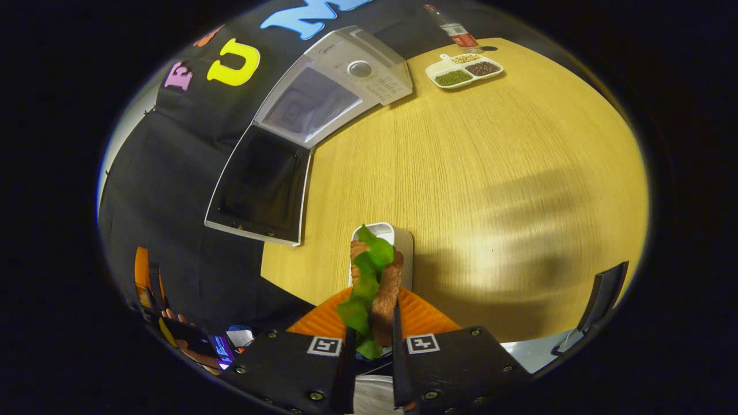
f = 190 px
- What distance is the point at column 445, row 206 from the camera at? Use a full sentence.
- The camera sees the point at column 445, row 206 at a depth of 8.6 inches.
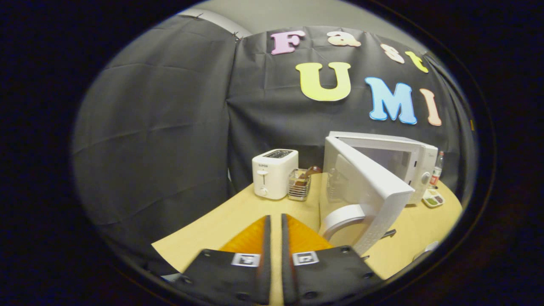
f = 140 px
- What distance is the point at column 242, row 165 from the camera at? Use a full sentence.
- The camera sees the point at column 242, row 165 at a depth of 40.1 inches.
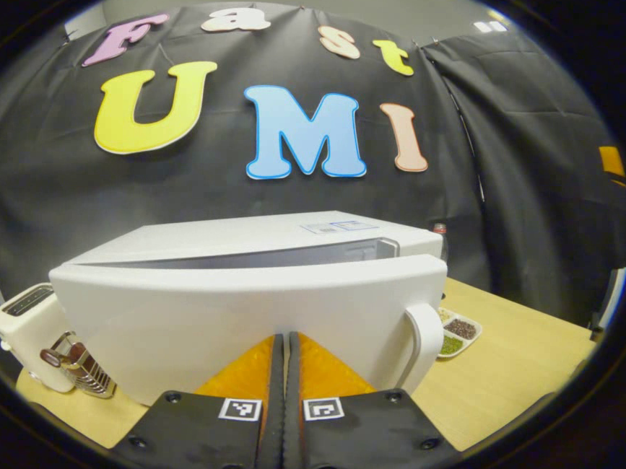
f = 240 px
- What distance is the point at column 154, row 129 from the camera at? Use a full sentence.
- The camera sees the point at column 154, row 129 at a depth of 16.1 inches.
